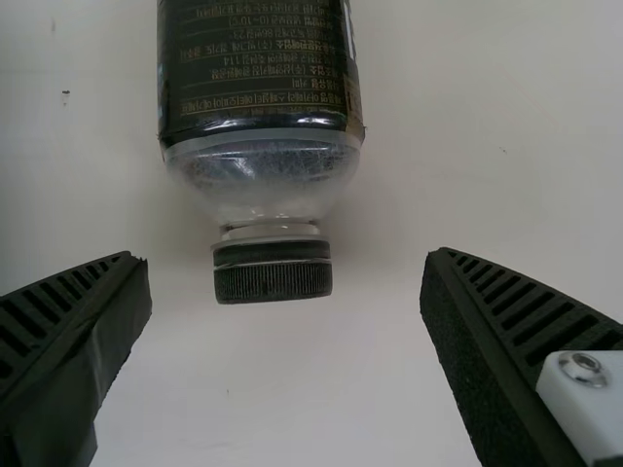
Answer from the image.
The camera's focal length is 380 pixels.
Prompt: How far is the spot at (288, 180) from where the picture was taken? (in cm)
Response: Depth: 11.9 cm.

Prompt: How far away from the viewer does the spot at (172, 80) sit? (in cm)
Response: Around 11.5 cm.

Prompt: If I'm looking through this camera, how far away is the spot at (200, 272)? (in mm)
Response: The camera is 164 mm from the spot at (200, 272).

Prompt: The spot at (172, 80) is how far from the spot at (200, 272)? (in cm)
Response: The distance is about 8.1 cm.

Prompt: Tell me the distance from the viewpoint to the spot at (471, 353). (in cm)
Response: Its depth is about 8.2 cm.

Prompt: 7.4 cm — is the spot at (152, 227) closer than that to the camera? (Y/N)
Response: N

